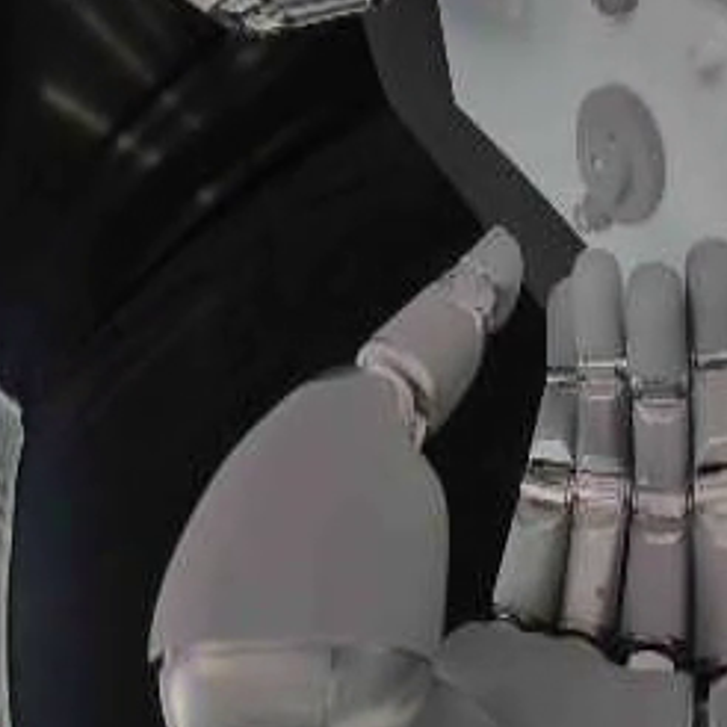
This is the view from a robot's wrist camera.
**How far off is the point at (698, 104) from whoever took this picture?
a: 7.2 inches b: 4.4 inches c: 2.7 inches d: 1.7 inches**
b

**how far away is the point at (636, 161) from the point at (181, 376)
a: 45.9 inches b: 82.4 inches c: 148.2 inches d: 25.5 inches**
a

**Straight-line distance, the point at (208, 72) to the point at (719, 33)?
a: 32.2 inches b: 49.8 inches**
b

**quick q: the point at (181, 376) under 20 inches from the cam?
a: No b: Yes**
a

